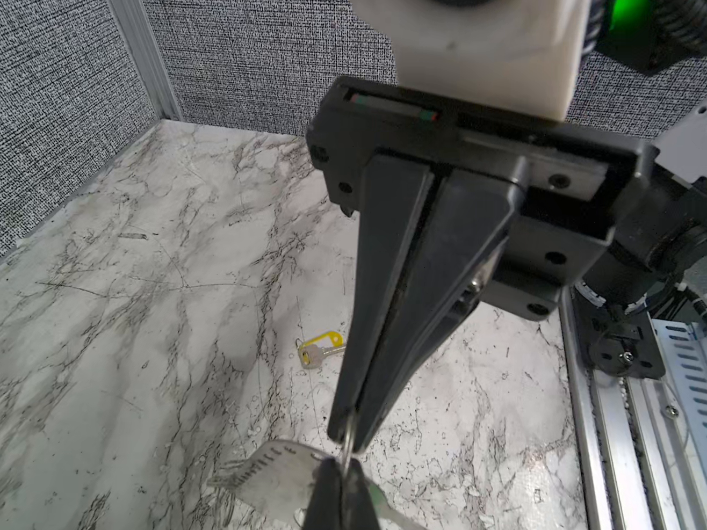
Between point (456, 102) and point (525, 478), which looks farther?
point (525, 478)

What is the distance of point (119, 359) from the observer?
0.371 m

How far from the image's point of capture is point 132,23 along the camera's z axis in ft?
2.104

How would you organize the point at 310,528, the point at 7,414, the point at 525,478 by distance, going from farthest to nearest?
the point at 7,414
the point at 525,478
the point at 310,528

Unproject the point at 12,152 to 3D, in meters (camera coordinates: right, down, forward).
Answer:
(-0.491, -0.151, 0.498)

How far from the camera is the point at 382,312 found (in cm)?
10.3

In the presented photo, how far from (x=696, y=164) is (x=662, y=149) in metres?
0.027

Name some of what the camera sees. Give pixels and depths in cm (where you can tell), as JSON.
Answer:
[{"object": "table", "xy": [86, 334], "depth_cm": 39.1}, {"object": "yellow-tagged key", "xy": [320, 346], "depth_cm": 37.8}, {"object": "green-tagged key", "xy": [374, 495]}, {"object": "keyring", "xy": [281, 479]}]

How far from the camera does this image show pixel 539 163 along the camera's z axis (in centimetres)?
10.9

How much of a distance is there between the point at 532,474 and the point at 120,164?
713 millimetres

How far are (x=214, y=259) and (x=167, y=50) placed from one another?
46.7cm

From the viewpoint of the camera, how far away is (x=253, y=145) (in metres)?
0.642

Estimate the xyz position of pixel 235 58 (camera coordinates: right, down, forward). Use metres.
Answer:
(-0.219, -0.354, 0.661)

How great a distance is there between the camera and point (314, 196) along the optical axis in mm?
548

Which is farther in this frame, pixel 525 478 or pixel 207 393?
pixel 207 393

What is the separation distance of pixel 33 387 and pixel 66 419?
0.059 m

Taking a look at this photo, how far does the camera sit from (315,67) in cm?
63.9

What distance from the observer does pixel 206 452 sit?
1.027 feet
